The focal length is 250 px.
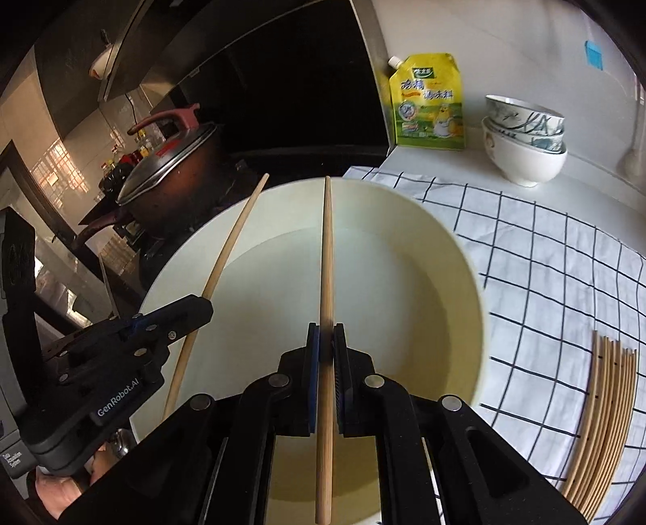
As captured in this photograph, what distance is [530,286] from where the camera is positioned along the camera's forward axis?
17.9 cm

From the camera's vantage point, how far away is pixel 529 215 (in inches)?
8.20

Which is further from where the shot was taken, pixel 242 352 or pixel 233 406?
pixel 242 352

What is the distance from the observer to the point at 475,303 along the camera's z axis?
4.69 inches

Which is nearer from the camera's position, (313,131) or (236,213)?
(236,213)

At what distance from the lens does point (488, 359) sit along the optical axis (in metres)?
0.096

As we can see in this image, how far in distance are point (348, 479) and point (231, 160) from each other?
406mm

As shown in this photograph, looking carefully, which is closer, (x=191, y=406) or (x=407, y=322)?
(x=191, y=406)

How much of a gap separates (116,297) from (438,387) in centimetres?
58.9

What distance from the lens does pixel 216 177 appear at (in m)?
0.298

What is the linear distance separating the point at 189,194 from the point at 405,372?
1.018ft

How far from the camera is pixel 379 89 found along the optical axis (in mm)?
298

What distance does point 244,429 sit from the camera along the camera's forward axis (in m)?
0.055

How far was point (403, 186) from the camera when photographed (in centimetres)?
30.3

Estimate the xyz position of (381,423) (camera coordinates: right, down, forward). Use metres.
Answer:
(0.016, 0.042, 0.061)

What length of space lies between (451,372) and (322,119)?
0.444 m

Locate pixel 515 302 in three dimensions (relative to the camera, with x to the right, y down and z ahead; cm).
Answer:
(17.5, 2.4, 17.7)
